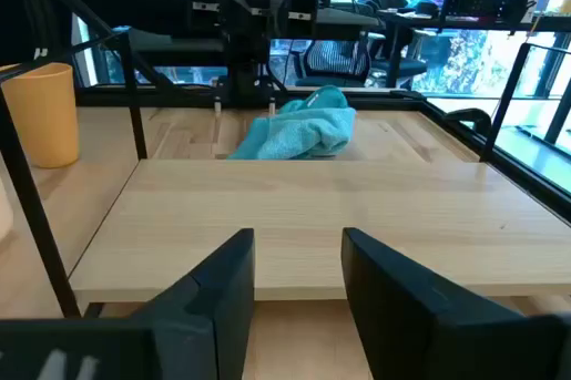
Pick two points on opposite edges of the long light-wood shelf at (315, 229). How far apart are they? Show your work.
Actual size ~ 39.7 cm
Edge pixels: (98, 231), (570, 227)
Size in the image = sqrt((570 - 98)**2 + (231 - 227)**2) = 472 px
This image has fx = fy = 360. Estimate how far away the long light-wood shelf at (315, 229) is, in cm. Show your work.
Distance from the camera = focal length * actual size / size in the image = 360 * 39.7 / 472 = 30.3 cm
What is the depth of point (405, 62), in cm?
339.9
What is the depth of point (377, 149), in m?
0.562
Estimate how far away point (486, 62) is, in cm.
345.4
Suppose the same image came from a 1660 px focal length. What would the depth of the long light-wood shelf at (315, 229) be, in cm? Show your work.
Distance from the camera = focal length * actual size / size in the image = 1660 * 39.7 / 472 = 139.6 cm
